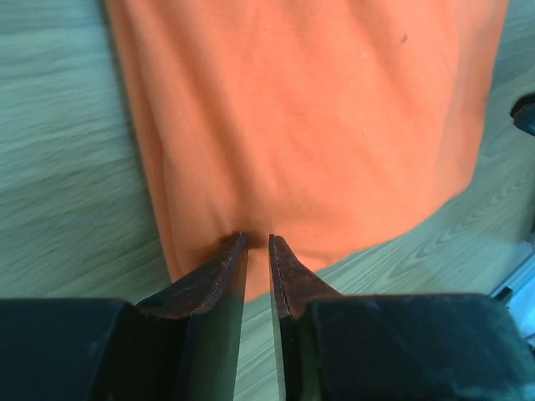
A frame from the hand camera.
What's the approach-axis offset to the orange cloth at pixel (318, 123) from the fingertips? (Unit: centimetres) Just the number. 4.3
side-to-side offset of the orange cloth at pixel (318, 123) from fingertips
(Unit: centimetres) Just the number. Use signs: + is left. -2.9
